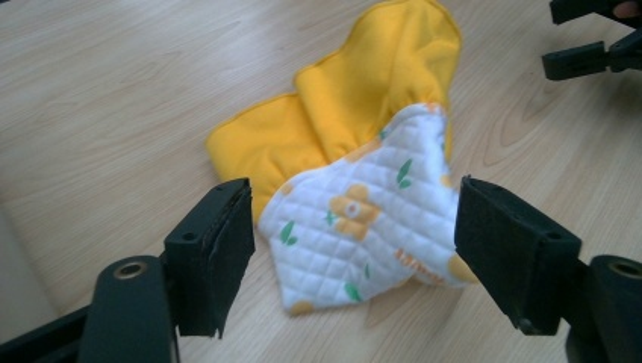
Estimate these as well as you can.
<question>Find the distance between the spot at (114,289) and the camera. In centimetres, please. Leave out the unit.</question>
<answer>6</answer>
<question>Find the distance between the spot at (547,35) and the camera. In centimetres, please. Leave out the unit.</question>
<answer>35</answer>
<question>Find the distance between the spot at (144,179) and the camera. In centimetres, please. Leave out the unit.</question>
<answer>23</answer>
<question>Find the distance between the spot at (61,50) and the camera. In centimetres, please. Leave out the unit.</question>
<answer>30</answer>
<question>Find the distance between the spot at (533,268) and the camera. In centimetres, please. Leave out the unit.</question>
<answer>7</answer>
